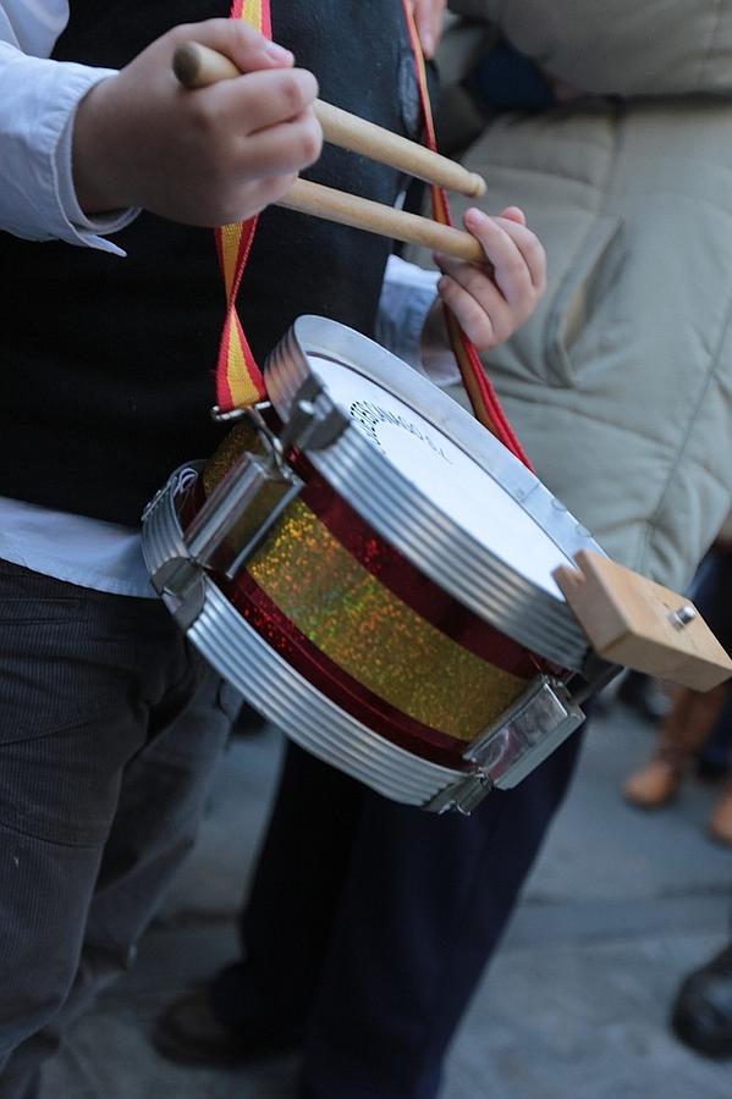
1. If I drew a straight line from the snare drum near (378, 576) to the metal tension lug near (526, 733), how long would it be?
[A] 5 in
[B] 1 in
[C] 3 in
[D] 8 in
[A] 5 in
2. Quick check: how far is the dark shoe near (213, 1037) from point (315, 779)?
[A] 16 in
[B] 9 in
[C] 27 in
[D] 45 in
[B] 9 in
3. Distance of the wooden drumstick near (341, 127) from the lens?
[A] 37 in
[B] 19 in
[A] 37 in
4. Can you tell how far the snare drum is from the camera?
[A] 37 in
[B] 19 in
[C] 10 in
[A] 37 in
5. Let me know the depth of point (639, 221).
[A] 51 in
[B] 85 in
[A] 51 in
